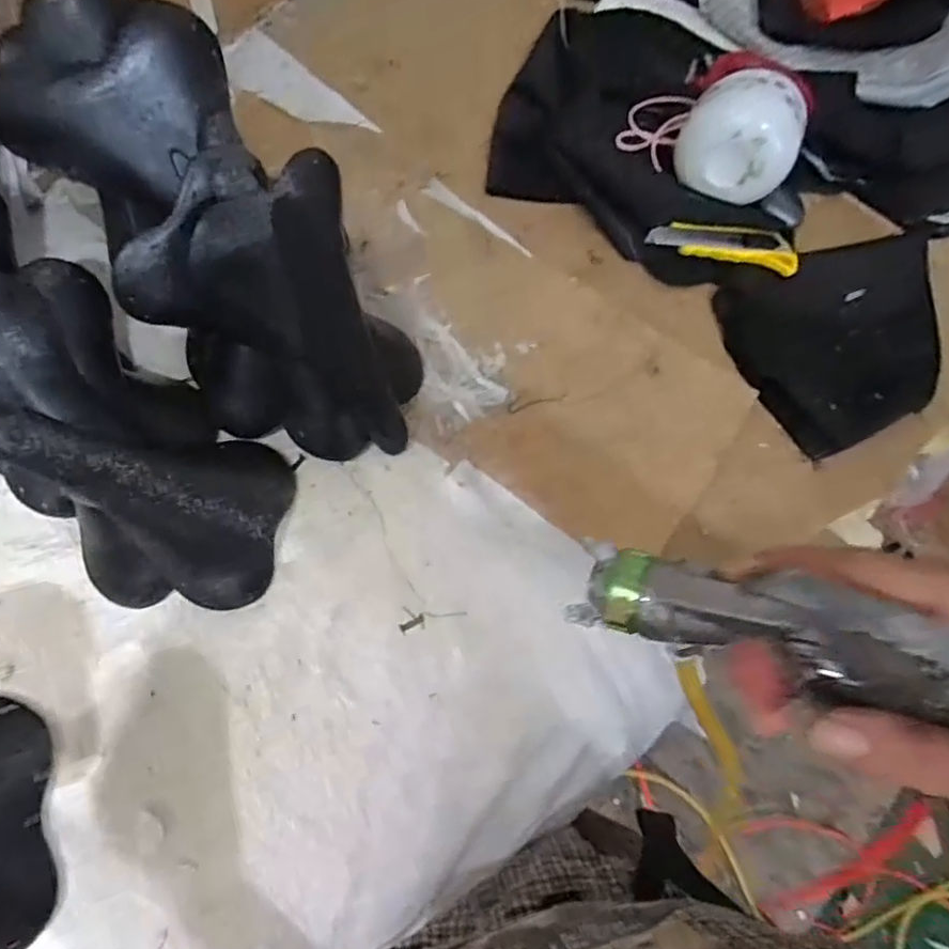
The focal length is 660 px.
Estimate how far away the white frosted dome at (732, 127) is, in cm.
64.6
